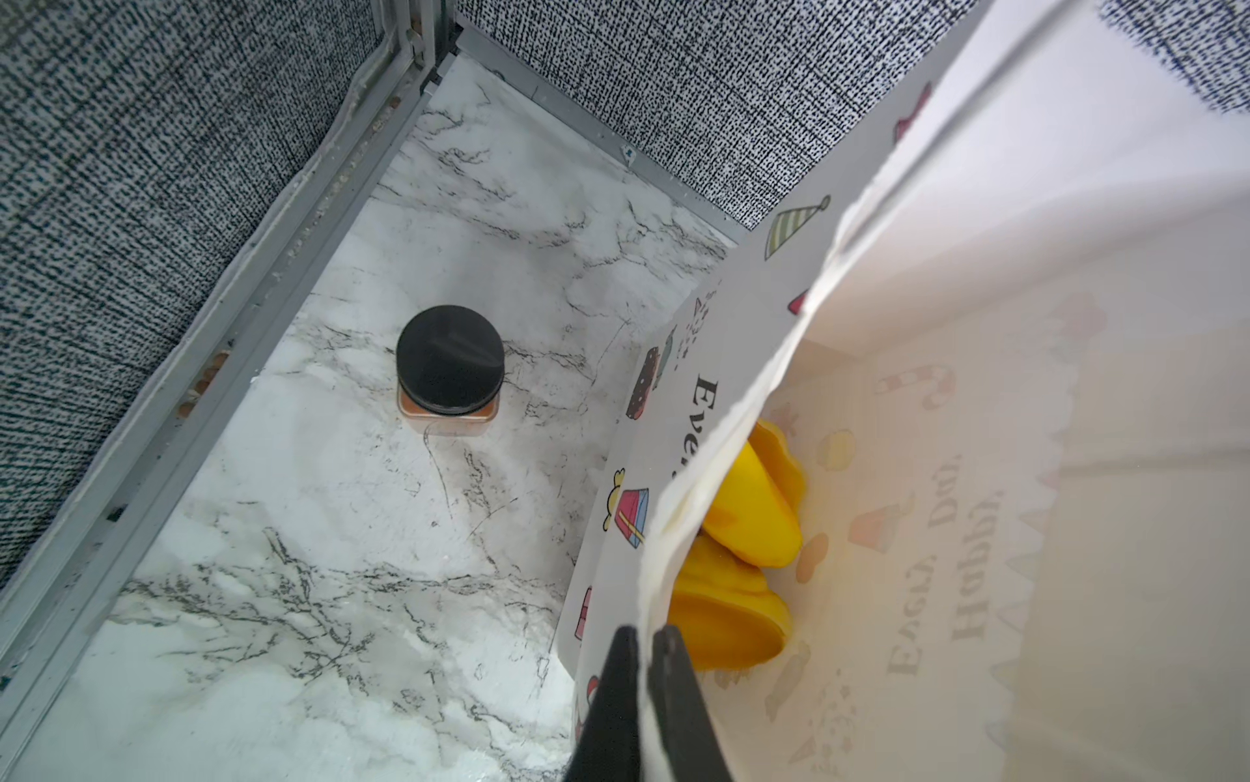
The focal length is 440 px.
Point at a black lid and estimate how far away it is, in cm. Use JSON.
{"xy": [449, 351], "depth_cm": 18.1}
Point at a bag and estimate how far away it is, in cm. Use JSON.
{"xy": [1048, 207], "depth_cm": 11.4}
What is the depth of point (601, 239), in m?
0.336
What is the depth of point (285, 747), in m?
0.220
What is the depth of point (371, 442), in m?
0.255
